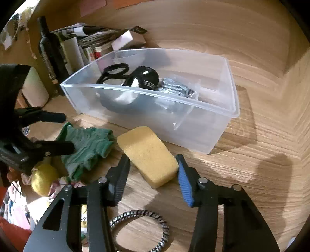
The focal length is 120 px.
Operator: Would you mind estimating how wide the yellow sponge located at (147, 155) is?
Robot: 33 mm
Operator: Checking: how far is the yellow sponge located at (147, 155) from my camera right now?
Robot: 105 mm
